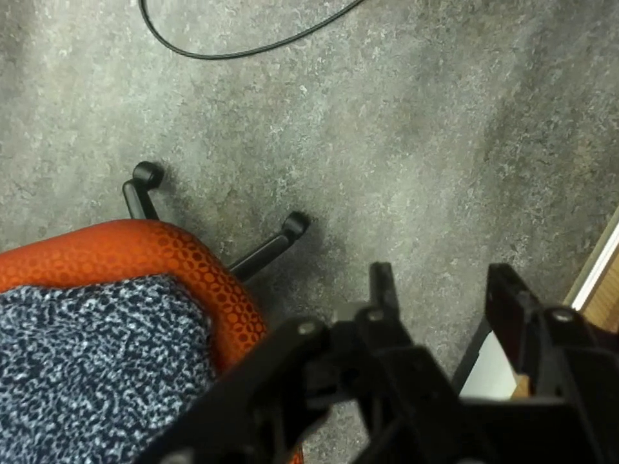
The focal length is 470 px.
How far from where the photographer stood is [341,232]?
3.438 ft

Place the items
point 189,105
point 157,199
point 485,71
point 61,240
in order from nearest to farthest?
point 61,240, point 485,71, point 189,105, point 157,199

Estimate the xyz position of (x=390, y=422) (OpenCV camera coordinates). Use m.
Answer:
(0.016, 0.037, 0.091)

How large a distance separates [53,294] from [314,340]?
534 mm

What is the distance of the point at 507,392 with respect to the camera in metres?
0.732

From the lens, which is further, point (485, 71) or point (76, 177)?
point (76, 177)

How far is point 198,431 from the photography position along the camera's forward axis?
88 millimetres

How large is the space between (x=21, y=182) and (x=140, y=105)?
381 millimetres

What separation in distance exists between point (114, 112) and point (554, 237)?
994mm

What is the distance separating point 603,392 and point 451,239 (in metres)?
0.939

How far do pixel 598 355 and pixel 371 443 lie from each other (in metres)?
0.052

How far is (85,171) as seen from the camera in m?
1.163

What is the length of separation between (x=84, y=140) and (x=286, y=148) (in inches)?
19.01

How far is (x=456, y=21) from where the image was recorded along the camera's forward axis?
880mm

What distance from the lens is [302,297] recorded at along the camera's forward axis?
111.4 cm

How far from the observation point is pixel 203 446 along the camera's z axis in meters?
0.084

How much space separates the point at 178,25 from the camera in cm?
101.6

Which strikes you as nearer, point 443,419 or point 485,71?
point 443,419

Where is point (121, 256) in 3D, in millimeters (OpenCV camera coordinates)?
(-220, 29, 580)

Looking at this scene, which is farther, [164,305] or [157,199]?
[157,199]

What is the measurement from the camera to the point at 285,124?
1.016m

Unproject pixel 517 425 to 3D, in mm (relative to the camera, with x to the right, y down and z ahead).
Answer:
(39, 36, 86)

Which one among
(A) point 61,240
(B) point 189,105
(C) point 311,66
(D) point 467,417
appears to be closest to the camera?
(D) point 467,417
